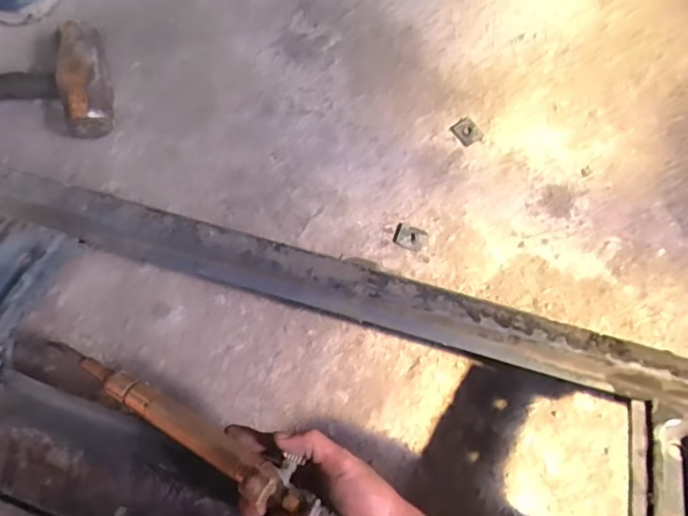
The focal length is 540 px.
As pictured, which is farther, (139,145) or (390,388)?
(139,145)

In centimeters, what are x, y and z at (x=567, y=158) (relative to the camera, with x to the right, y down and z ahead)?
(30.8, -13.8, 74.3)

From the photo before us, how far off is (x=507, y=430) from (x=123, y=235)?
50.2 cm

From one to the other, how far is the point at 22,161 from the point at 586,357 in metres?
0.758

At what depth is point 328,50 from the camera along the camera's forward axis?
0.800 metres

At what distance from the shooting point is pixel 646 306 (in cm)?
67.6

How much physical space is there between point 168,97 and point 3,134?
23.4cm

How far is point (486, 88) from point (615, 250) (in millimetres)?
288

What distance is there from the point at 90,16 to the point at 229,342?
0.548 metres

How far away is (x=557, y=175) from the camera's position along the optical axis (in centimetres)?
73.7

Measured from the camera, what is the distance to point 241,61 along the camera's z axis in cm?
79.6

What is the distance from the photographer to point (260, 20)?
81.5 cm

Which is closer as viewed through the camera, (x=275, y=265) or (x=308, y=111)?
(x=275, y=265)

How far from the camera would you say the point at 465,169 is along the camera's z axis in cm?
74.3

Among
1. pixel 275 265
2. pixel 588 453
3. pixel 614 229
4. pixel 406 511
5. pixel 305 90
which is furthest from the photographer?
pixel 305 90

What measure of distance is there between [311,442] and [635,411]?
321mm

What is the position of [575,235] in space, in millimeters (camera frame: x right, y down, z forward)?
(305, -29, 709)

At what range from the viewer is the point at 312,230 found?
27.60 inches

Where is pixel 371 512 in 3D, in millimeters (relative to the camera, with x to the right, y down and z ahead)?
(21, 195, 413)

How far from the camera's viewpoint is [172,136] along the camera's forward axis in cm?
76.0

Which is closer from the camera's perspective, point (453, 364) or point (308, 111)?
point (453, 364)

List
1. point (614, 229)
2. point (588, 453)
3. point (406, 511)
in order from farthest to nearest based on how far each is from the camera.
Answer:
point (614, 229)
point (588, 453)
point (406, 511)

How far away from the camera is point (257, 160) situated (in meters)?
0.742
